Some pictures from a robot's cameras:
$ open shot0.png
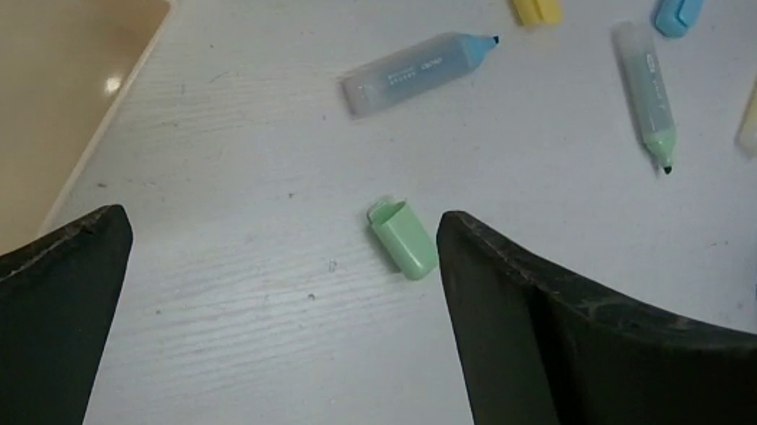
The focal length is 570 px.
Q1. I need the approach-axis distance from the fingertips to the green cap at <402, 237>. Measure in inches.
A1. 3.1

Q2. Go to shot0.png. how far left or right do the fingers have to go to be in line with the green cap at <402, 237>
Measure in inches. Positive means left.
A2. -2.3

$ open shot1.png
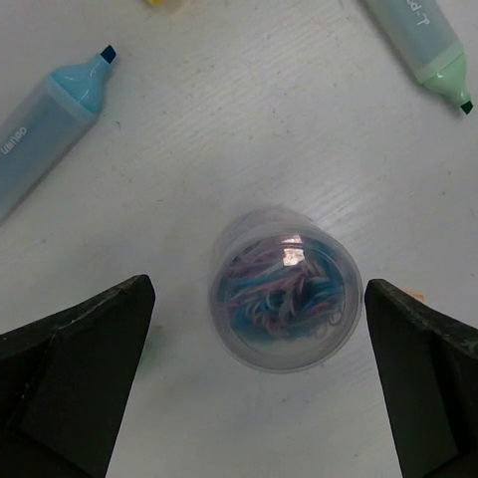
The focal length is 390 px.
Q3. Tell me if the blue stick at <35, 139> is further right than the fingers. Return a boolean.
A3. false

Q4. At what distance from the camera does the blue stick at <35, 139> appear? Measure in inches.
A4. 6.3

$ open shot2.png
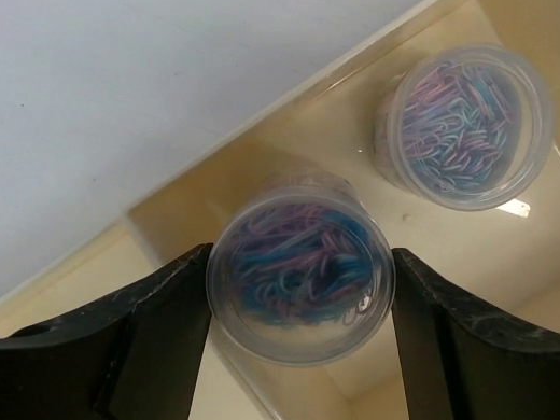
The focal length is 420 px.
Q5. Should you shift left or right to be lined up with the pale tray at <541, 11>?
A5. right

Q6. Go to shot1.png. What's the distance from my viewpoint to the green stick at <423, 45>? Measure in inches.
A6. 6.8

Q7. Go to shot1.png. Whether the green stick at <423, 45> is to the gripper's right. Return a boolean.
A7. true

